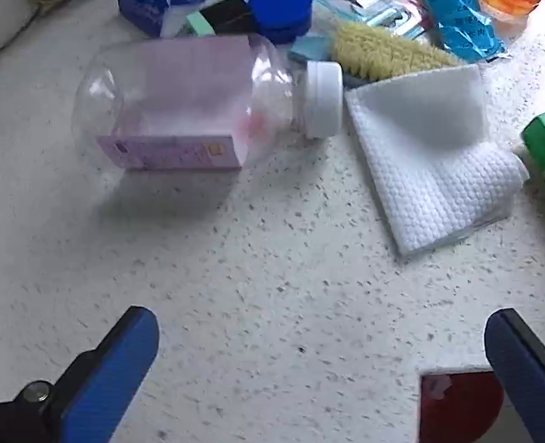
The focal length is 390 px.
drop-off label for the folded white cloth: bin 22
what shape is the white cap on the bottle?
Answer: It's a short cylinder.
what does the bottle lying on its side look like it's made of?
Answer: It looks like clear plastic.
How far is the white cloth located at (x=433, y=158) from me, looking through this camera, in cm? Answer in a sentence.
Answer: The depth is 18.2 cm.
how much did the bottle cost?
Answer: Can't tell from the photo.
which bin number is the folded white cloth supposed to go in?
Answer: It should go in bin 22.
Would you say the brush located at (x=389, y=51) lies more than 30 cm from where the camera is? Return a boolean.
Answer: False
